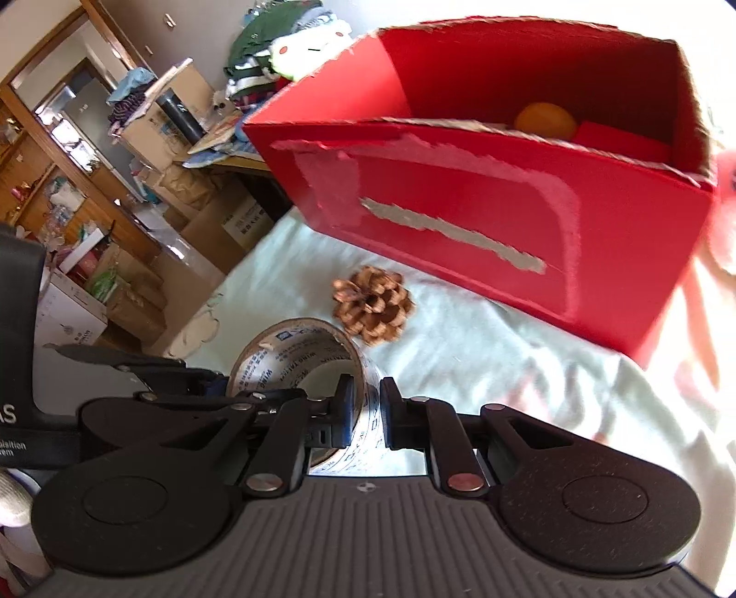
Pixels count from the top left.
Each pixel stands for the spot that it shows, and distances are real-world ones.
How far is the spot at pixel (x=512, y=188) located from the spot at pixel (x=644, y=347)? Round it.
5 in
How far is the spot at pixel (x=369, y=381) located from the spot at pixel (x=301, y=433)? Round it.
2 in
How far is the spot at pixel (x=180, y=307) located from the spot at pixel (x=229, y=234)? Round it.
28 in
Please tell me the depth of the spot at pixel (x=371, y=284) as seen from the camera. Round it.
8 in
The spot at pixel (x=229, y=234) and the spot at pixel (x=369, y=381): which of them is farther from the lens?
the spot at pixel (x=229, y=234)
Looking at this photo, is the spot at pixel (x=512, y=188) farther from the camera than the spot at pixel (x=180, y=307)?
no
